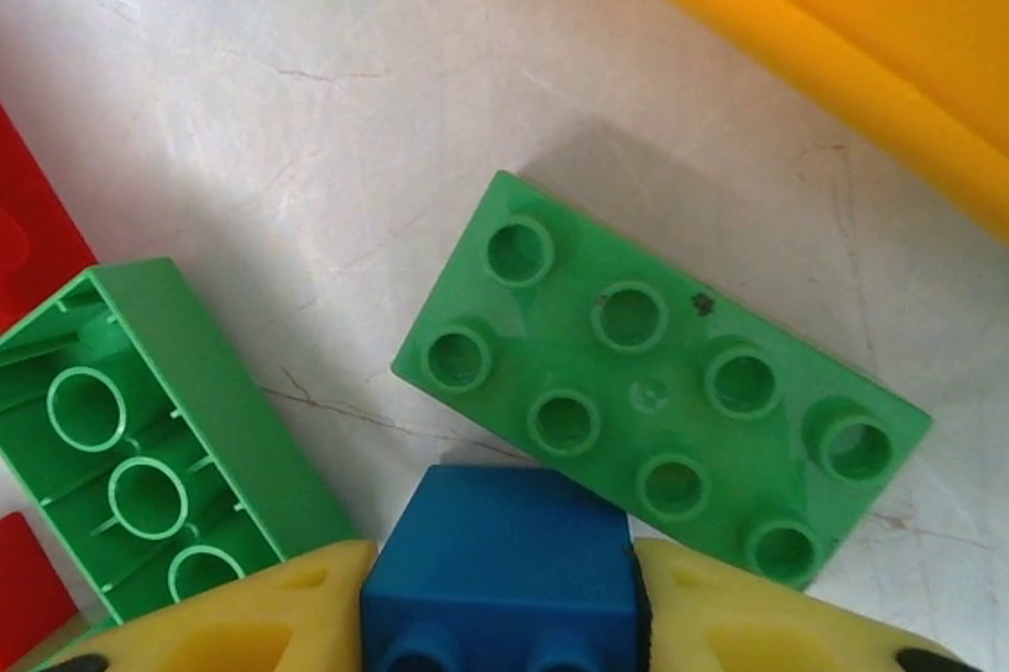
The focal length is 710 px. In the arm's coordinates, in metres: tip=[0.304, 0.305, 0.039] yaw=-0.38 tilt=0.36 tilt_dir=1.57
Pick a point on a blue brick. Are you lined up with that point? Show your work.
Blue brick: pixel (505, 590)
Where the gripper would land: (498, 580)
Gap right in the picture ≈ 0.002 m
Gap up in the picture ≈ 0.007 m
Picture right, in the arm's axes = (cos(yaw), sin(yaw)) = (cos(-0.38), sin(-0.38)) = (0.929, -0.371)
Picture up, in the arm's axes = (-sin(yaw), cos(yaw)) = (0.371, 0.929)
Move = gap right × picture right + gap up × picture up = 0.002 × (0.929, -0.371) + 0.007 × (0.371, 0.929) = (0.004, 0.006) m
New position = tip + move = (0.304, 0.305) + (0.004, 0.006) = (0.308, 0.311) m
Distance to move = √(0.004² + 0.006²) = 0.007 m
Lined up (within 0.02 m)? 0.007 < 0.02, so yes
